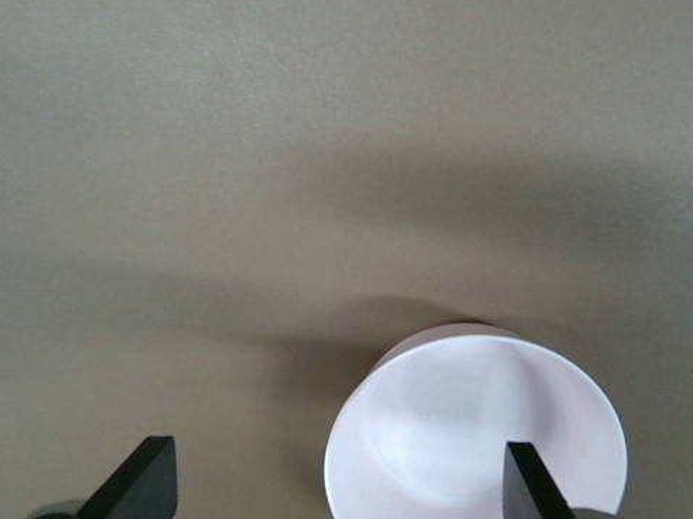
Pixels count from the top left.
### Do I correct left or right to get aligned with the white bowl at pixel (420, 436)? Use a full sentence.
To reach the white bowl at pixel (420, 436), the hand has to go right.

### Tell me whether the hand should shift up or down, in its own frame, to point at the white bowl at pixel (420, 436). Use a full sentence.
In the tool frame, the vertical direction toward the white bowl at pixel (420, 436) is down.

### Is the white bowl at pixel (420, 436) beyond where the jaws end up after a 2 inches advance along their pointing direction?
yes

